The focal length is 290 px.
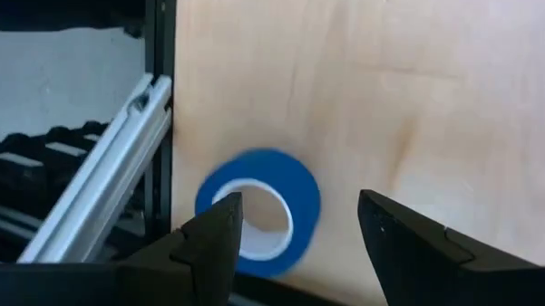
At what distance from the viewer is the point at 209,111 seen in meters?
0.167

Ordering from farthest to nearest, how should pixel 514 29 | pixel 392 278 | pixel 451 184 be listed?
pixel 451 184
pixel 514 29
pixel 392 278

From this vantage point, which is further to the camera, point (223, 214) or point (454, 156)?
point (454, 156)

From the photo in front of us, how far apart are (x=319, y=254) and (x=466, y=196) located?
3.16 inches

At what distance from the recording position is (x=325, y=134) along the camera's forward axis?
0.149 meters

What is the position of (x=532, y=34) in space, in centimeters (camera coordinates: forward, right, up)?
(11.2, 10.0, 4.6)

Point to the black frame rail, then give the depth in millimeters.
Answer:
[164, 42], 164 millimeters

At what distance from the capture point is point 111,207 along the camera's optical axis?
0.150 metres

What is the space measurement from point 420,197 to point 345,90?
63 mm

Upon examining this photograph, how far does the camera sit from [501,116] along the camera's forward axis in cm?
12.2

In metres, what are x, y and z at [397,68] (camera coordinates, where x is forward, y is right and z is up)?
(0.130, 0.056, 0.038)

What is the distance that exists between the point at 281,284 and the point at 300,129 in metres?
0.097

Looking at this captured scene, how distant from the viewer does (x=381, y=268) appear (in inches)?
3.50

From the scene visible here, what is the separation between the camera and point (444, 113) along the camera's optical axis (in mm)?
129

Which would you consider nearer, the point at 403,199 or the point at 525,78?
the point at 525,78

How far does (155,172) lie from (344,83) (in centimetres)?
12.8

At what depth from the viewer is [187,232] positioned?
0.071m

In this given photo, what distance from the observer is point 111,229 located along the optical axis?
155mm
